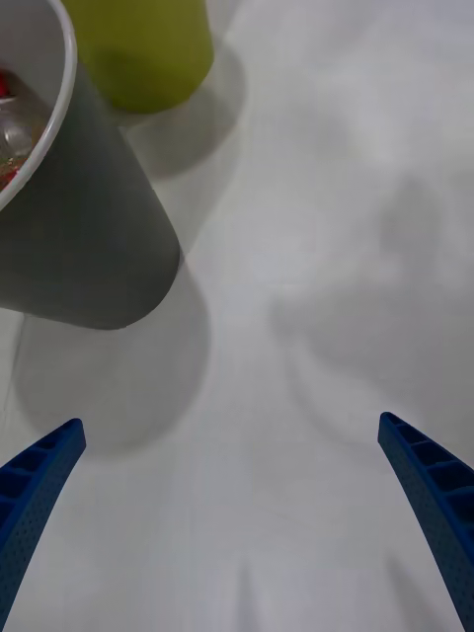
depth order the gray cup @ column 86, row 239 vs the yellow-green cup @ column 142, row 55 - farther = the yellow-green cup
